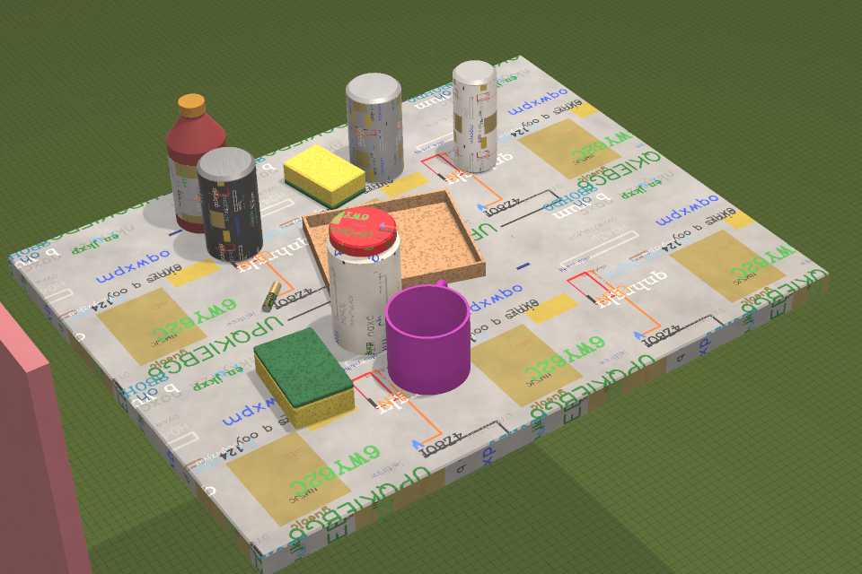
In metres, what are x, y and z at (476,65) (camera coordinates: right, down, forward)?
(0.054, -0.264, 2.162)

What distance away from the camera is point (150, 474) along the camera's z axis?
2.925m

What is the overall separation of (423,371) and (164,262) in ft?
1.255

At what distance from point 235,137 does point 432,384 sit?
1866 mm

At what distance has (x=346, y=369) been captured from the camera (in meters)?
1.944

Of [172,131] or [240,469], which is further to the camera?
[172,131]

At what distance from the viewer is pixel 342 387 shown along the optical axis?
186.7 centimetres

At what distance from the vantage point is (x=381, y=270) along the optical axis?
74.26 inches

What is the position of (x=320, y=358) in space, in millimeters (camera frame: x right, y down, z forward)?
(-116, 75, 1903)

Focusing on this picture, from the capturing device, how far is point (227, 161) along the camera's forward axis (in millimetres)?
2038

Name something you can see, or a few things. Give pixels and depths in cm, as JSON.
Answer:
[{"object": "sponge", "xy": [324, 177], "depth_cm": 216.8}, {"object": "battery", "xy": [271, 297], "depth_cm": 202.5}]

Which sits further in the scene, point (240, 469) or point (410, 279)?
point (410, 279)

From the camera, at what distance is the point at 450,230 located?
212.8 cm

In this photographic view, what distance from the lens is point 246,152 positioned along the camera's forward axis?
2051mm

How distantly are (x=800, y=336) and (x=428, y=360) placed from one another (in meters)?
1.433

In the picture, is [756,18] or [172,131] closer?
[172,131]

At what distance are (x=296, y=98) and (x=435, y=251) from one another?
5.745ft

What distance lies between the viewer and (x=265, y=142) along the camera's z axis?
3662mm
